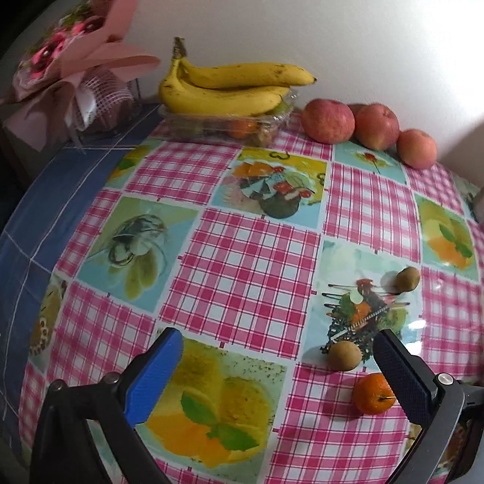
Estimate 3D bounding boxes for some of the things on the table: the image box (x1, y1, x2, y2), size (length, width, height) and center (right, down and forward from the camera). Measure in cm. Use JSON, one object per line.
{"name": "brown round fruit", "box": [328, 341, 362, 372], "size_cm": [2.6, 2.5, 2.2], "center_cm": [7.9, 9.3, 15.6]}
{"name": "brown round fruit", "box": [395, 267, 420, 293], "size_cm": [2.3, 2.0, 2.2], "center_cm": [16.3, 3.7, 18.4]}

